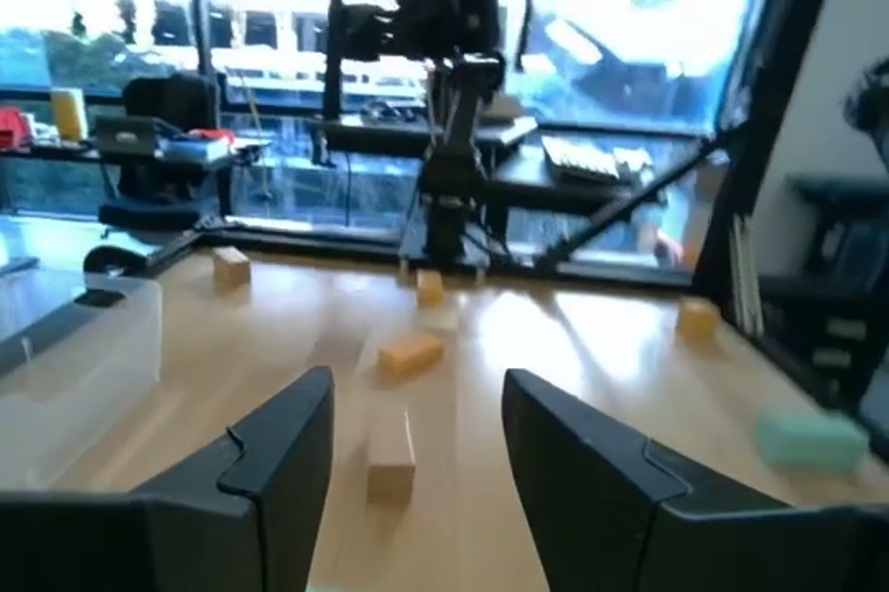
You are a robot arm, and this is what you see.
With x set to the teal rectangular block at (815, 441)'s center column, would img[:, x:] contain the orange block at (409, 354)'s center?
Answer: no
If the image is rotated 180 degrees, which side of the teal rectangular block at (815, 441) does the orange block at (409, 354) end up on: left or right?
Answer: right
